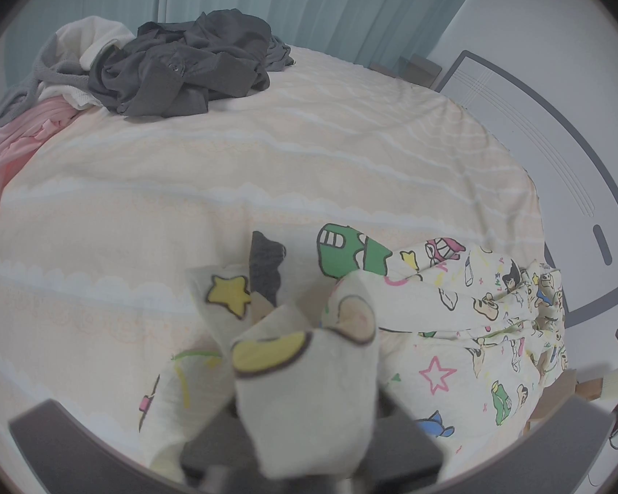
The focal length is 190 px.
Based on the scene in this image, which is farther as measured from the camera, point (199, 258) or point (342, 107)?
point (342, 107)

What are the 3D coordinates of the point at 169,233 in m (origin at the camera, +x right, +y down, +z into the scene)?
(-0.085, -0.009, 0.099)

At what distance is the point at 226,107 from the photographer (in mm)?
185

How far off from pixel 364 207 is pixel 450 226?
0.129 metres

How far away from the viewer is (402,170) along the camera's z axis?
8.62 inches

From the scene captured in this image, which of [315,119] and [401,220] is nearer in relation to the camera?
[401,220]

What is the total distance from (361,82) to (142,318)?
719 millimetres

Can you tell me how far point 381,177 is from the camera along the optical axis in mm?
194

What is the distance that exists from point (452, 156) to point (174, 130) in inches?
20.42

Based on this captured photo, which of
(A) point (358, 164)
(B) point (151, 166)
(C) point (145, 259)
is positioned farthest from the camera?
(A) point (358, 164)

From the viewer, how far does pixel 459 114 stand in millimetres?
479

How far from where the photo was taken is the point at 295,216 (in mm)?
133

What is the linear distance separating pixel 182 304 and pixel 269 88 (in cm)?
33.0

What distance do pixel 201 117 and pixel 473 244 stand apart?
34.1cm

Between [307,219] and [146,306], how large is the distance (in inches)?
4.52

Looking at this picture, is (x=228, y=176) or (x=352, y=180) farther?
(x=352, y=180)

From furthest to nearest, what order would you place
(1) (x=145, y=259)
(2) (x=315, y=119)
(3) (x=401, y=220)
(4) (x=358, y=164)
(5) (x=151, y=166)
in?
(2) (x=315, y=119)
(4) (x=358, y=164)
(3) (x=401, y=220)
(5) (x=151, y=166)
(1) (x=145, y=259)

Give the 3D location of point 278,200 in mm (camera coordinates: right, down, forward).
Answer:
(-22, -34, 136)

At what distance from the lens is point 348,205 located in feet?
0.514

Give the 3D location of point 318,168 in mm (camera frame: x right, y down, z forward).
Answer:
(8, -73, 168)

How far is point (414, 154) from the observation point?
0.263 m

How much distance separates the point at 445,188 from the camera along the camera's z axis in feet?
0.796

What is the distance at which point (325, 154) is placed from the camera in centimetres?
18.4
